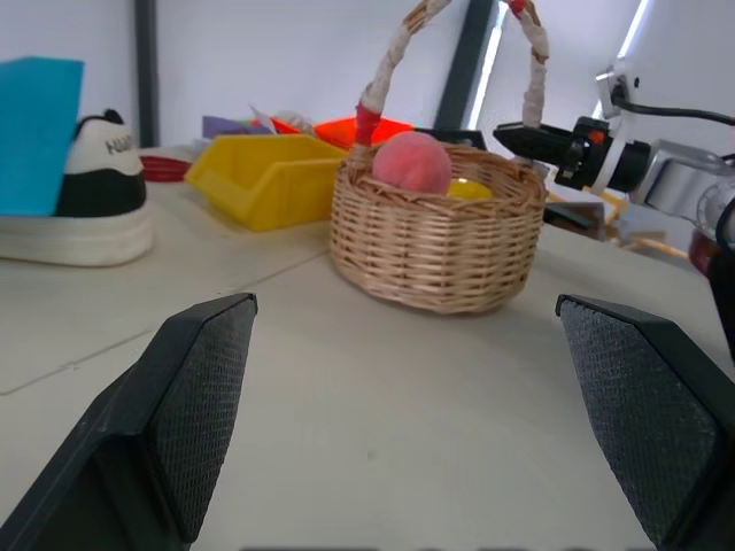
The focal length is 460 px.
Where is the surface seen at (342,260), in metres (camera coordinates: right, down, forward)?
(-0.022, -0.015, 0.413)

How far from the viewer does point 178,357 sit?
6.8 cm

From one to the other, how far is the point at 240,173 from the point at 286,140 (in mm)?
84

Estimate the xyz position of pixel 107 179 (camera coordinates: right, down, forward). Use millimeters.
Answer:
(-200, -75, 347)

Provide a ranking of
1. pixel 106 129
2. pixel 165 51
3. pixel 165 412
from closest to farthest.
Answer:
pixel 165 412 < pixel 106 129 < pixel 165 51

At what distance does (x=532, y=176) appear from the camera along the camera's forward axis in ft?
1.391

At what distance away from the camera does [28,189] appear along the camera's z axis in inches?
11.83

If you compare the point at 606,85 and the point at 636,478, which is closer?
the point at 636,478

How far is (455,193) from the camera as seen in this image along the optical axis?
0.443m

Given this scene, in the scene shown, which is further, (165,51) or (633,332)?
(165,51)

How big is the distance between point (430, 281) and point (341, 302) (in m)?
0.076

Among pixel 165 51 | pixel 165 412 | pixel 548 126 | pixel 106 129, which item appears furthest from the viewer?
pixel 165 51

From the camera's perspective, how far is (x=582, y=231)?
2.594ft

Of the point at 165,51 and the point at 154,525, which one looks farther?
the point at 165,51

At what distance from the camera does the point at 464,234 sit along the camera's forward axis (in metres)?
0.355

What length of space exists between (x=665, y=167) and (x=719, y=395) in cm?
39.9

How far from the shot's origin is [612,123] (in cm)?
42.2

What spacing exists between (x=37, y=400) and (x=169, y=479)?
0.229 meters

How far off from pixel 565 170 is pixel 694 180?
0.338ft

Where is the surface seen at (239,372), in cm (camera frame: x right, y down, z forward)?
(-2.6, 2.0, 9.3)

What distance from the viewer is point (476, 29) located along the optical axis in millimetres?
1097

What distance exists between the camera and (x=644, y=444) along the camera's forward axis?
7.2 cm

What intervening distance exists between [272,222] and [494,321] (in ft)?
0.835
